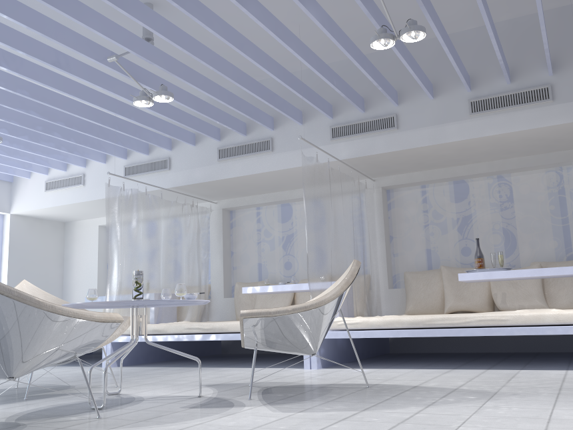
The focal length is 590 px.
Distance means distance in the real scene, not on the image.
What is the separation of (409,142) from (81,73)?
3084 millimetres

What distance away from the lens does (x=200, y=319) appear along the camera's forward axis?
7.38 m

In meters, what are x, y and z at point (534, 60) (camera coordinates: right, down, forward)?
(2.24, -1.40, 5.37)

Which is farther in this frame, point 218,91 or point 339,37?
point 218,91

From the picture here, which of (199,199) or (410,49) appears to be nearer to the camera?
(410,49)

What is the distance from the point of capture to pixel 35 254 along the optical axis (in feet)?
28.2

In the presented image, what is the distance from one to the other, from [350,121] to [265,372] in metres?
2.74

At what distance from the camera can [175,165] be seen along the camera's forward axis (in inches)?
278

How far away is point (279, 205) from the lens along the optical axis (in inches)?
304

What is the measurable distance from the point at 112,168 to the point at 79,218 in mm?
1713

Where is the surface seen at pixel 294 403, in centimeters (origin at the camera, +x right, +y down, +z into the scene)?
(4, 94, 295)

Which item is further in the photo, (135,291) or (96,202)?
(96,202)

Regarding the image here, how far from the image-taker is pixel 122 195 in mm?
6312

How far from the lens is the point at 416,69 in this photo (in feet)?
17.0

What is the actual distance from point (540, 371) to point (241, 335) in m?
2.20

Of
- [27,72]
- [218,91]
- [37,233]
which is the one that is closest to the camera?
[27,72]

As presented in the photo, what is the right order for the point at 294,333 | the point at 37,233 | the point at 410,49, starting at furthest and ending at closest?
1. the point at 37,233
2. the point at 410,49
3. the point at 294,333

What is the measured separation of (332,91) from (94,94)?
7.89 ft

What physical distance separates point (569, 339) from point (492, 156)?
195 cm

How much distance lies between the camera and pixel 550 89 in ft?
17.2

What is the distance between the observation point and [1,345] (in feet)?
7.83

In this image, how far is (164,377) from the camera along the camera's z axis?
4554 mm

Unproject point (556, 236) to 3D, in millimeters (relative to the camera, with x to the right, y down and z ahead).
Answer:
(2797, 221, 6191)
